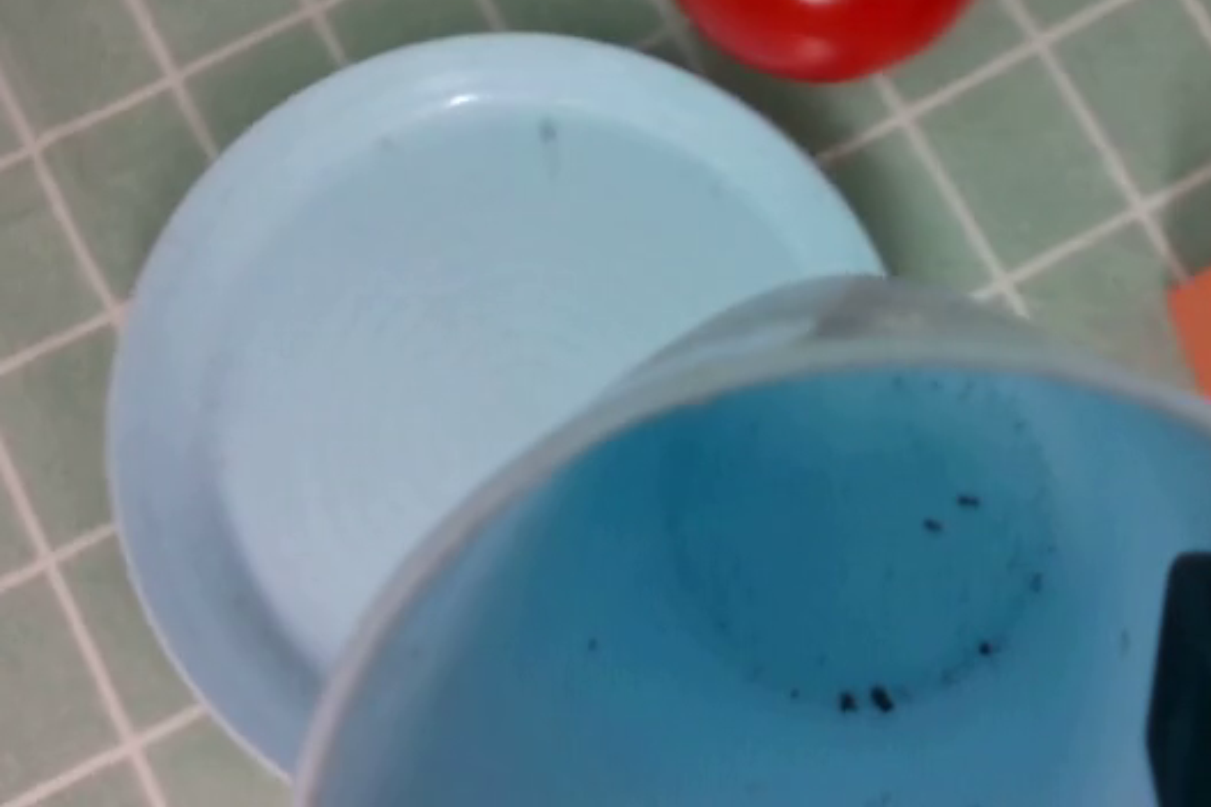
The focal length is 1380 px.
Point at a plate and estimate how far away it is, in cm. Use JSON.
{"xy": [389, 327], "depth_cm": 34.7}
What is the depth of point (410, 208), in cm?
35.2
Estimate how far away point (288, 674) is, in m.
0.329
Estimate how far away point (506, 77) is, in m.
0.350
